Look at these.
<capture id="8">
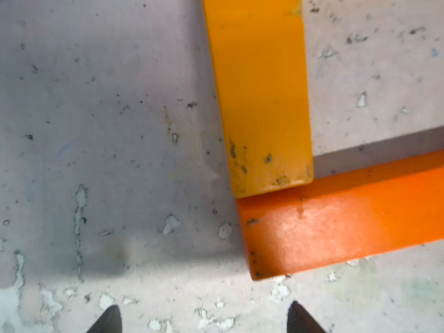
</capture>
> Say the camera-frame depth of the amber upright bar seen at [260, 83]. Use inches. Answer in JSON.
{"answer_in": 3.0}
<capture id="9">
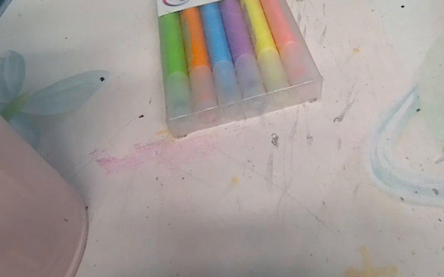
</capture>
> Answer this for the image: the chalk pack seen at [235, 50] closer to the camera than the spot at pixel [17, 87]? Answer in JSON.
{"answer": true}
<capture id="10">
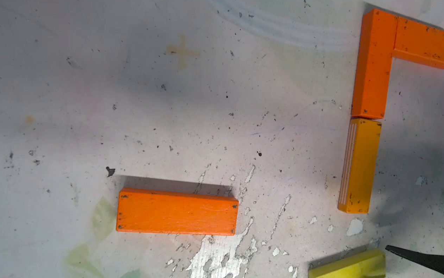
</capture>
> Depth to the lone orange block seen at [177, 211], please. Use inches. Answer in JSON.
{"answer_in": 7.2}
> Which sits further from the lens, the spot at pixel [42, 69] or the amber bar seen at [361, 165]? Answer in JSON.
{"answer": "amber bar seen at [361, 165]"}
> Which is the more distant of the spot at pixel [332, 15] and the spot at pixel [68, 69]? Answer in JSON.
{"answer": "spot at pixel [332, 15]"}
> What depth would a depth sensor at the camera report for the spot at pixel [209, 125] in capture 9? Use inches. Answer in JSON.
{"answer_in": 9.0}
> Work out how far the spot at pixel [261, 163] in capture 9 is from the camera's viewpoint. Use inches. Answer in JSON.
{"answer_in": 8.2}
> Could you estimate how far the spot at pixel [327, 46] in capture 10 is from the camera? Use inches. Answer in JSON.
{"answer_in": 8.6}
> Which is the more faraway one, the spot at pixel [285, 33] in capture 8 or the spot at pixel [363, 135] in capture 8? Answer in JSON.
{"answer": "spot at pixel [363, 135] in capture 8"}
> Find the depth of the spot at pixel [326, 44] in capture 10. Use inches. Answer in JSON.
{"answer_in": 8.6}
